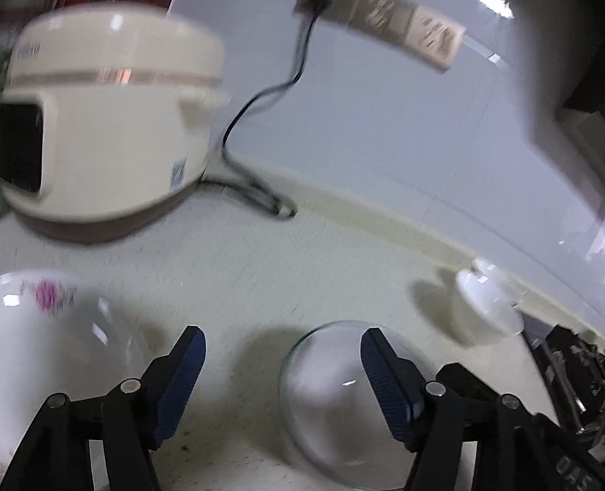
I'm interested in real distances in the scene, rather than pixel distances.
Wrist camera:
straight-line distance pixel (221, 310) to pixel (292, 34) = 38.1 centimeters
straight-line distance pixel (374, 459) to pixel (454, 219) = 40.0 centimeters
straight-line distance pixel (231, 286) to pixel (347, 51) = 35.3 centimeters
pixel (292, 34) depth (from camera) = 32.2 centimeters
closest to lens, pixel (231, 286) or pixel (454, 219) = Pixel (231, 286)
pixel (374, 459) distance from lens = 13.8 centimeters
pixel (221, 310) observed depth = 20.4 centimeters
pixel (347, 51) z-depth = 32.8 centimeters
